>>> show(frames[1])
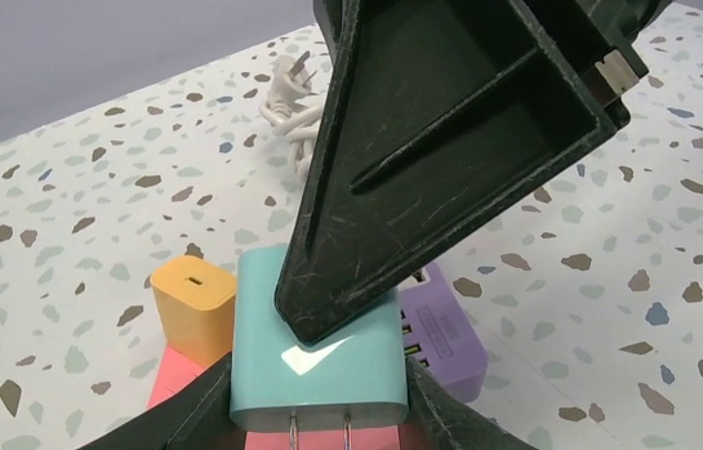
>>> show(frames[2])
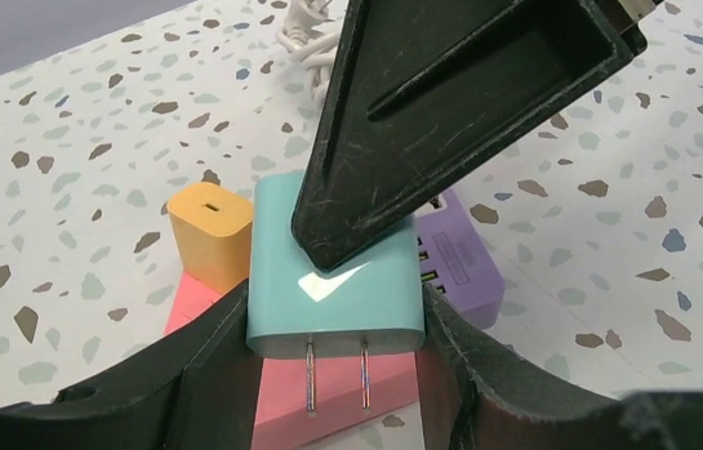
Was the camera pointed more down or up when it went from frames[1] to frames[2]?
Down.

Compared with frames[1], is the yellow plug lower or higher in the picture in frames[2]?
Higher.

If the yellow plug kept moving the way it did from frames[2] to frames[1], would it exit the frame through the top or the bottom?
The bottom.

